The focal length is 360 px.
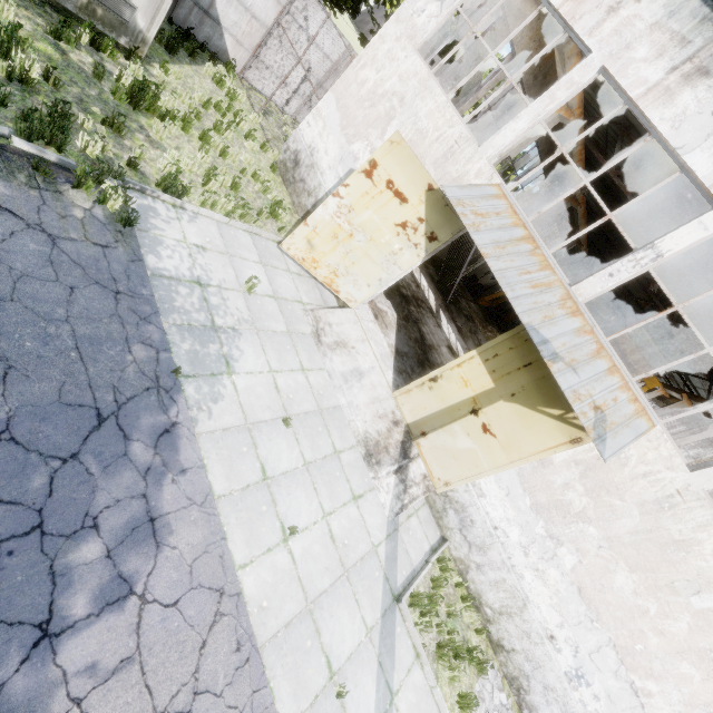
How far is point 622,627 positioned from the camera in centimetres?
717

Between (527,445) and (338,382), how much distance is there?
4626mm

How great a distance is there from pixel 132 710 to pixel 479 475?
24.1ft

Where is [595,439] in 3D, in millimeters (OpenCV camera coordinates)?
(4082, 1418, 6090)

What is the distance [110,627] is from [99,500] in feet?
4.28

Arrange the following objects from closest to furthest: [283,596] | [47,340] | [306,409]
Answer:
[47,340], [283,596], [306,409]

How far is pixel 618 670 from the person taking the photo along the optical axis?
7.20 meters

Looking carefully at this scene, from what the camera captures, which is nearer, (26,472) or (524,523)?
(26,472)

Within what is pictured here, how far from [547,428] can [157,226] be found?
912 cm

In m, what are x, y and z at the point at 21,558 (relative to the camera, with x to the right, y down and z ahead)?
(-3.27, 1.98, 3.48)

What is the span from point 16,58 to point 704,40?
12.0m

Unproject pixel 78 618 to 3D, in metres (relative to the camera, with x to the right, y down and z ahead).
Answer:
(-2.79, 2.63, 3.58)

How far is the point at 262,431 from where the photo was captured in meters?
6.46

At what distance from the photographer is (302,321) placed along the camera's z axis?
9117 mm

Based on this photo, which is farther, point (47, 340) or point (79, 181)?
point (79, 181)

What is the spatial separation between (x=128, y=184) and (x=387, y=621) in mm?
9491

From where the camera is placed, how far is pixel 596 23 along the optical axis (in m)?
7.38

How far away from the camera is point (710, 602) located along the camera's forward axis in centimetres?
646

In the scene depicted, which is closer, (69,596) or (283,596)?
(69,596)

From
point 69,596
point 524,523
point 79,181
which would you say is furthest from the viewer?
point 524,523

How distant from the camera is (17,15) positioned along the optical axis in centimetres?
680

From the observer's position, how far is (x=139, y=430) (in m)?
4.88

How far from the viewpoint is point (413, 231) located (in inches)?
350
